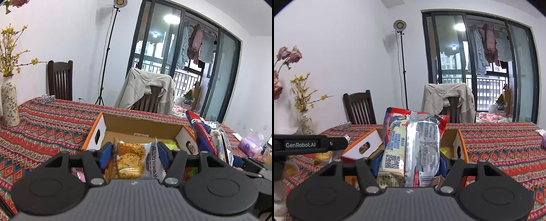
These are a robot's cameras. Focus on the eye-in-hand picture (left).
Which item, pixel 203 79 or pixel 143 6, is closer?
pixel 143 6

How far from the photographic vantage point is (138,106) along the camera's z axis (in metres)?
1.306

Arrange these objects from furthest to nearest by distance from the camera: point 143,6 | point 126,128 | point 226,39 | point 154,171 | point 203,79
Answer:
point 203,79 → point 226,39 → point 143,6 → point 126,128 → point 154,171

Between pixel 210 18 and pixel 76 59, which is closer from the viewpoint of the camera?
pixel 76 59

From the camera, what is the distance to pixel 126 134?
47.9cm

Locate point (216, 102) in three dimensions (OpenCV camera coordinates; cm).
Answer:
(178.1, -24.2, 238.8)

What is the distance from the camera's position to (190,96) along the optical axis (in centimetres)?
384.8

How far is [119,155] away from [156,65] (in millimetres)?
2164

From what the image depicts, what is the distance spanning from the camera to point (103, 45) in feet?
5.447

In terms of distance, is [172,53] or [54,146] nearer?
[54,146]

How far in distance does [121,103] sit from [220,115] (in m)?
2.409

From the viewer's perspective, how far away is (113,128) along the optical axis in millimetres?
473

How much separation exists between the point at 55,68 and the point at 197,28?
116.79 inches

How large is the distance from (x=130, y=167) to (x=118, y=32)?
1.917 metres

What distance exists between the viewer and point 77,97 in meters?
1.478

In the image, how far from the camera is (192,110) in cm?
381.1

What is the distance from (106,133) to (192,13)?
2.533 meters

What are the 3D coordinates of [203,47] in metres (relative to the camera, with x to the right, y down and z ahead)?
(1.665, -1.621, 2.481)

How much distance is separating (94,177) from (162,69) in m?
2.233

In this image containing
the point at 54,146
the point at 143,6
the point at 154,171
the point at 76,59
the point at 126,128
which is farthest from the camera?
the point at 143,6

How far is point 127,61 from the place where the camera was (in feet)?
6.099

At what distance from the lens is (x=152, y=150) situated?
13.6 centimetres

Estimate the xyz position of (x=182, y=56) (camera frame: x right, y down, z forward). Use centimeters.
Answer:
(99.3, -119.5, 235.4)
